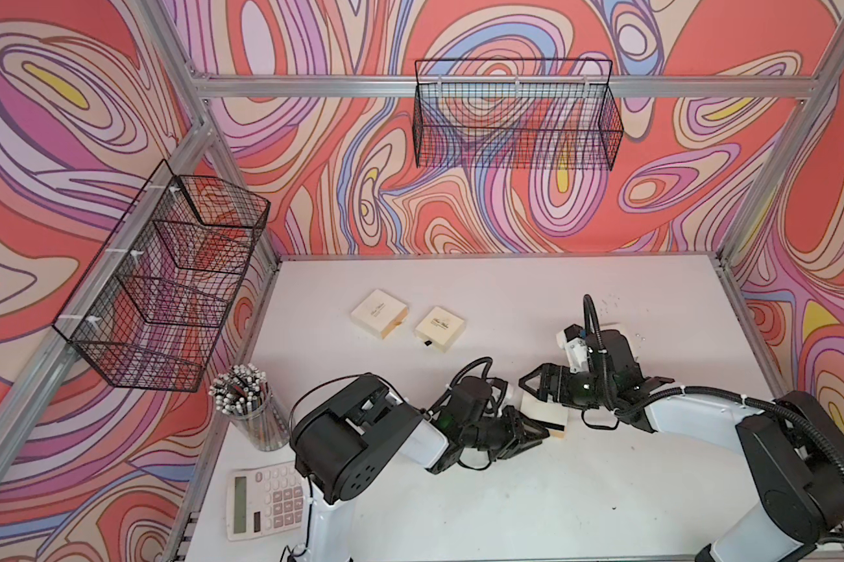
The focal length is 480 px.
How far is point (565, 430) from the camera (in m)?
0.904
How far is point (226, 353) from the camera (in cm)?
105.0
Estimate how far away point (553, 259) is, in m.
1.261
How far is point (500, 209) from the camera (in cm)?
115.9
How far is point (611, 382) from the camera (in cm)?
72.7
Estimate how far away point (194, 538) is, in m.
0.809
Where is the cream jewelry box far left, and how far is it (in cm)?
(381, 312), 106.5 cm
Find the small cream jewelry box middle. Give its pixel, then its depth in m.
(439, 328), 1.043 m
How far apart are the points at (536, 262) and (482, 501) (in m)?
0.636
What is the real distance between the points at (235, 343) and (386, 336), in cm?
35.2
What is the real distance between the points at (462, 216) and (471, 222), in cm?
3.1
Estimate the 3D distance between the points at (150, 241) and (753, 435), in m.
0.878
